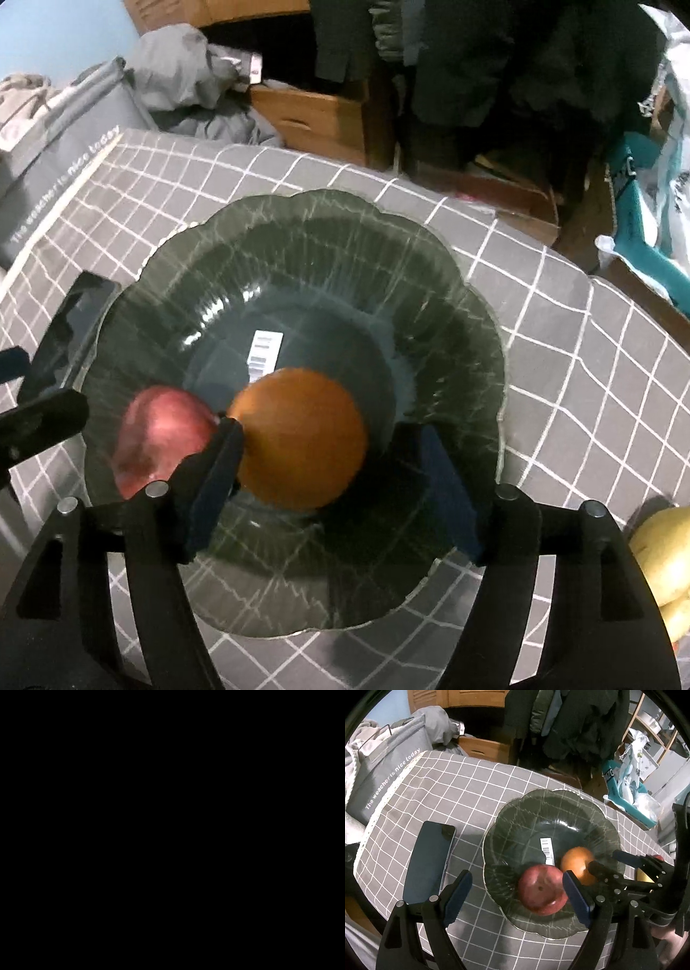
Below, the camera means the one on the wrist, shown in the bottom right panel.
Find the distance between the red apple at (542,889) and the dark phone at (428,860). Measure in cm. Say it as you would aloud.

eighteen centimetres

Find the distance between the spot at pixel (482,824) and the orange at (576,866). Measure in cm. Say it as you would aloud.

seventeen centimetres

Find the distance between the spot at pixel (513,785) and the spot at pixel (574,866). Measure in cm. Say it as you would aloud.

twenty centimetres

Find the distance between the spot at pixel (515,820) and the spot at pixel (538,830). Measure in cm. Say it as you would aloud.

five centimetres

